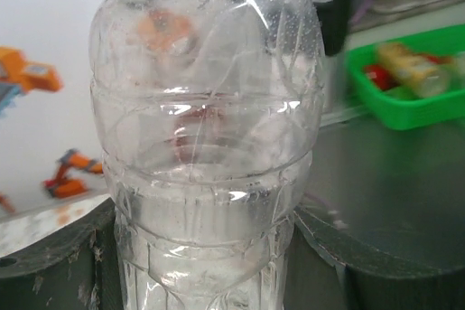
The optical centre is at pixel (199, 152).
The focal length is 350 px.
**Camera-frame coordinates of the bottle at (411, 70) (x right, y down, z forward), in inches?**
(17.7, -6.9, 29.3)

